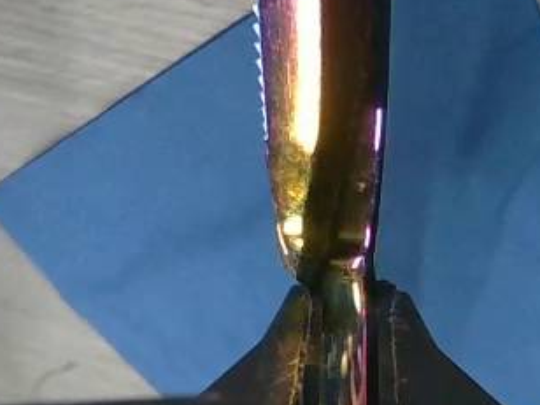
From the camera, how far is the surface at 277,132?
Estimated at 110 mm.
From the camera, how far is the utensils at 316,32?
Estimated at 98 mm.
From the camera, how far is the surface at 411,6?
Estimated at 158 mm.
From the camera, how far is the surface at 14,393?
Estimated at 328 mm.
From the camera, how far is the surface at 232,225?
Estimated at 217 mm.
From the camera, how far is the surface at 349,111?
Estimated at 104 mm.
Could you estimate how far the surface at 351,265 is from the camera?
125 mm or so.
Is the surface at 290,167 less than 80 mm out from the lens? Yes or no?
No.
